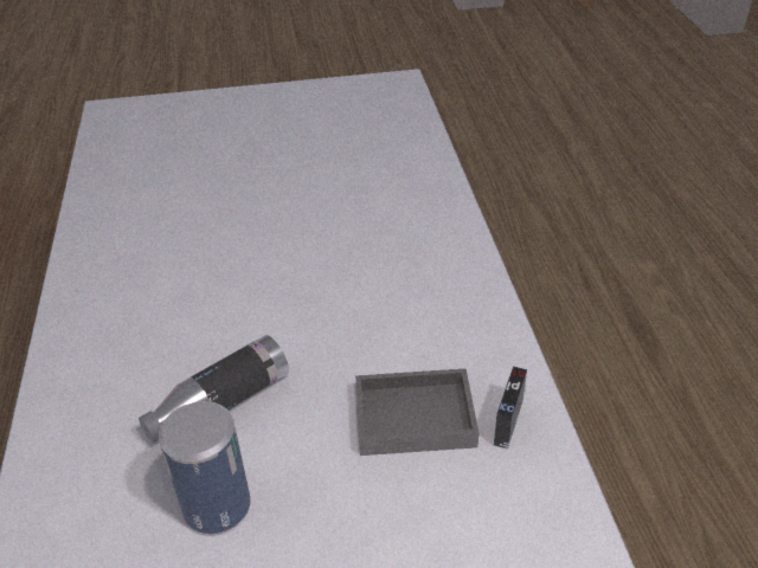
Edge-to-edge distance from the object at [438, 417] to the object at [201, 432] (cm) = 11.7
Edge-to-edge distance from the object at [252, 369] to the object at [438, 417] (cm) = 7.5
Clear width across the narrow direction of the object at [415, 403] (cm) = 7.7
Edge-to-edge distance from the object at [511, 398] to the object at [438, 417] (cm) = 1.6
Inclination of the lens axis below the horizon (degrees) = 41
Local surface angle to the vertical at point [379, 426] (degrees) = 90
